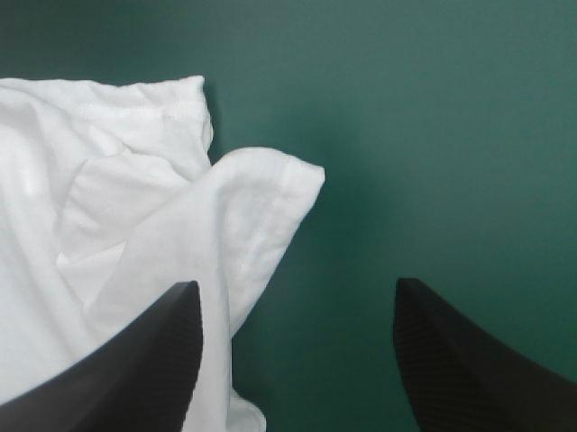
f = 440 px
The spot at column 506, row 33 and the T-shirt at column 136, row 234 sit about 8 inches from each other.
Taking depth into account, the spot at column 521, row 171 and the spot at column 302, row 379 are 6 inches apart.
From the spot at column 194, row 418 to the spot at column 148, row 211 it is 4 inches.
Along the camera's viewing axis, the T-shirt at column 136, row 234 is 9 inches out.
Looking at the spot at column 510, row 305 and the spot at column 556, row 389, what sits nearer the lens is the spot at column 556, row 389.
